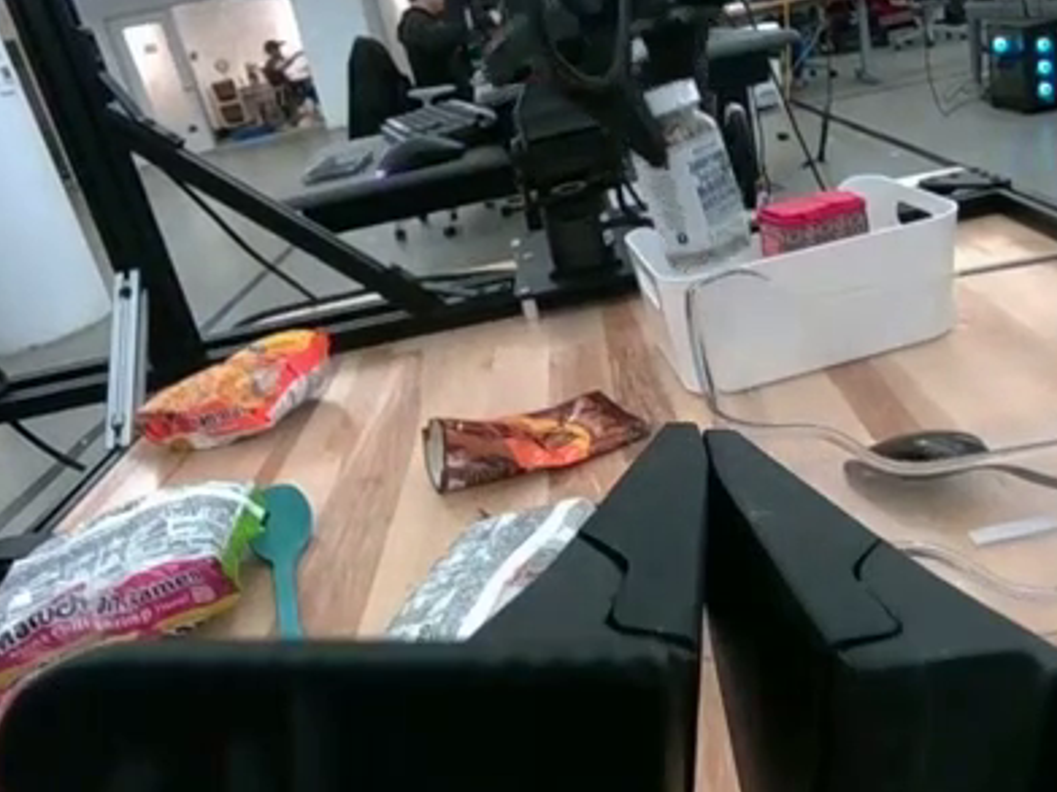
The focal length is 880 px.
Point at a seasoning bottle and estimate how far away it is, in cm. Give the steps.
Position in the image: (690, 190)
Edges: (655, 87), (714, 267)
Size in the image = √((714 - 655)² + (267 - 87)²) = 189 px
True size ≈ 11.2 cm
Depth = focal length × true size / size in the image = 880 × 11.2 / 189 = 52.1 cm
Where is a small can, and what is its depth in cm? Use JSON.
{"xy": [804, 220], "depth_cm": 58.4}
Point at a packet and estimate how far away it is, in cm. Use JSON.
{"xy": [228, 404], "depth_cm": 61.1}
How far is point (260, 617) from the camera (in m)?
0.419
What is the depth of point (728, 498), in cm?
8.3
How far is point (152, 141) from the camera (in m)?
0.701
